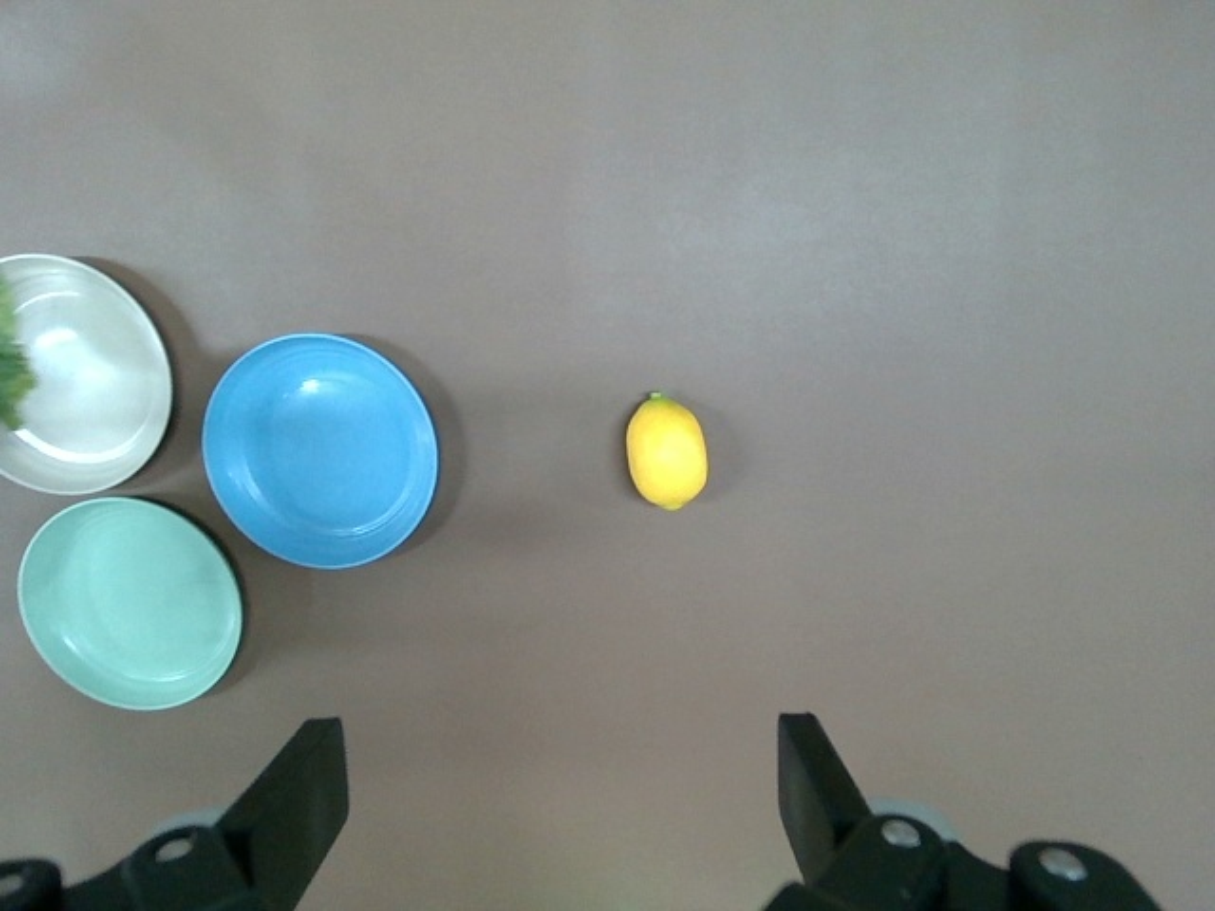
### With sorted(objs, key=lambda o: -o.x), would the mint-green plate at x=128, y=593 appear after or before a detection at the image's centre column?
after

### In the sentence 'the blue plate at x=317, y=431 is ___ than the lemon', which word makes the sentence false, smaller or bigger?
smaller

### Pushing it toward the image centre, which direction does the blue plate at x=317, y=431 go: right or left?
right

